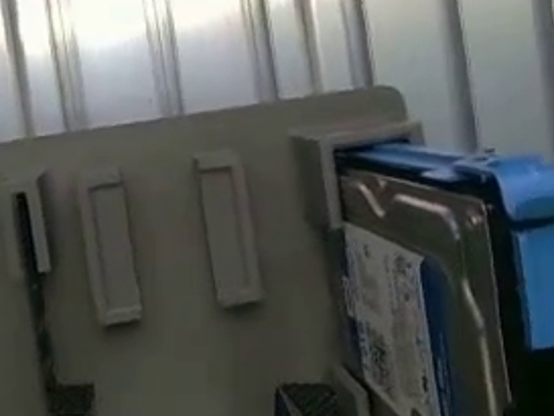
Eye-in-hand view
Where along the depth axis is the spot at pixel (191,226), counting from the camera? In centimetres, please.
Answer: 32.3
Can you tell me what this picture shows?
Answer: It shows a grey panel with several upright slots and raised frames, one of them holding a metal hard drive in a blue caddy, against a shiny ribbed metal surface.
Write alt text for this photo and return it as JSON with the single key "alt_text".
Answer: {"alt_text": "A hard drive in a blue caddy sitting in a slot of a grey panel, with ribbed metal behind it"}
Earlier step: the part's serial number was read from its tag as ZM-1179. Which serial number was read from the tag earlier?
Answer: ZM-1179
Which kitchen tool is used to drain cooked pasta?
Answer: A colander
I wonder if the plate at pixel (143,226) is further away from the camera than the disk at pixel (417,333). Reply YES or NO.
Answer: YES
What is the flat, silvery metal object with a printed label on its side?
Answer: A hard drive
